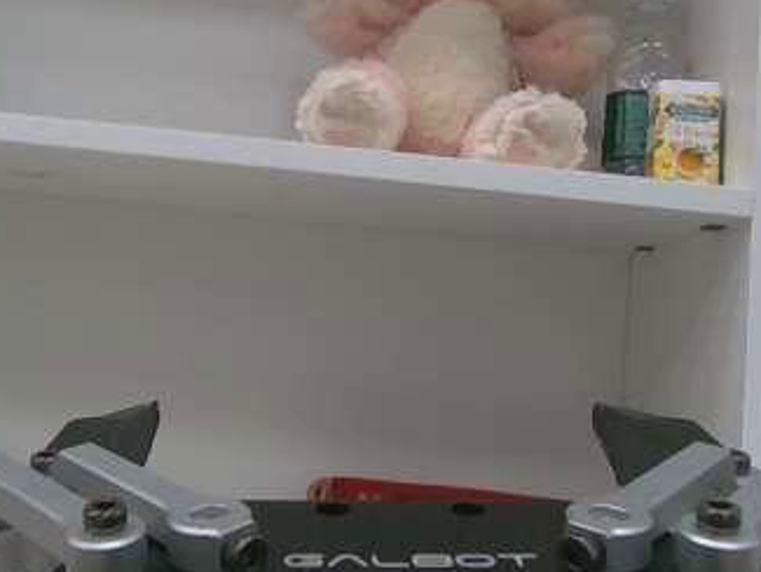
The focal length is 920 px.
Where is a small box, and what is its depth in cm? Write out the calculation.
Location: (684, 139)
Opposite edges: (649, 128), (722, 133)
Size in the image = √((722 − 649)² + (133 − 128)²) = 73 px
Actual size ≈ 4.7 cm
Depth = focal length × actual size ÷ size in the image = 920 × 4.7 ÷ 73 = 59.2 cm
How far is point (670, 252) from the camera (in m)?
0.697
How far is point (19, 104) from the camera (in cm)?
81.6
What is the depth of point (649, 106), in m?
0.649
